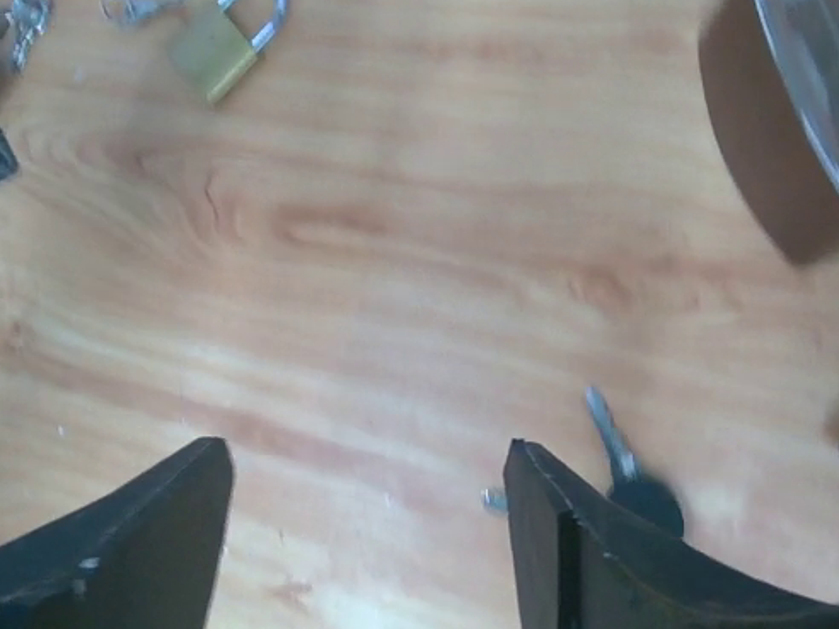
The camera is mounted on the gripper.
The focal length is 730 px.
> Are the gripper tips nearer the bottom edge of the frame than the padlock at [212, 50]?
Yes.
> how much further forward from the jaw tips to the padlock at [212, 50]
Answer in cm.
22.9
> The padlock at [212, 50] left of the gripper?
Yes.
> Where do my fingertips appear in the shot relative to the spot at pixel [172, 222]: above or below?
Below.
